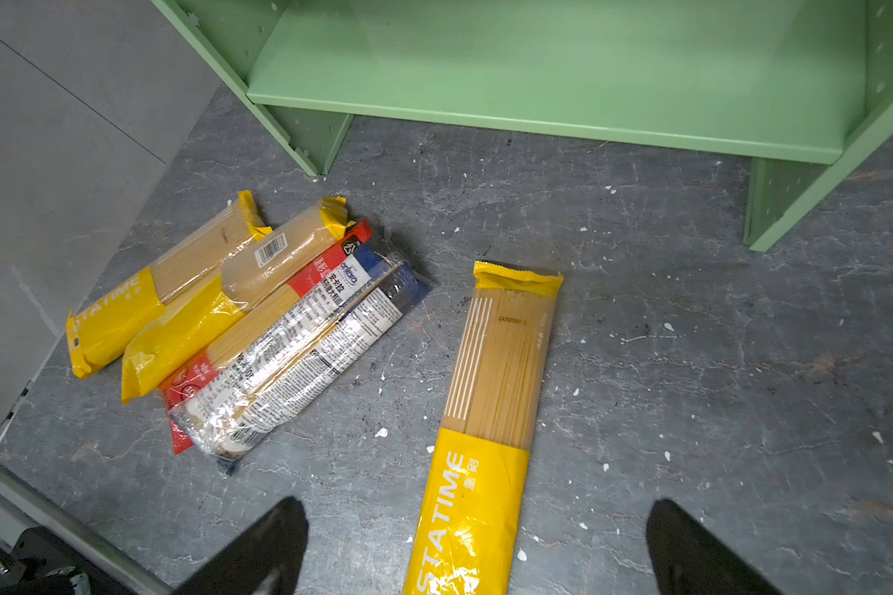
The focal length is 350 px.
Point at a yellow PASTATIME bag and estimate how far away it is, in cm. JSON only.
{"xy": [466, 529], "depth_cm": 27.7}
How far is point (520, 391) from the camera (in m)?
0.305
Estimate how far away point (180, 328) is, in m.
0.386
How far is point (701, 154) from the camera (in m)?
0.367
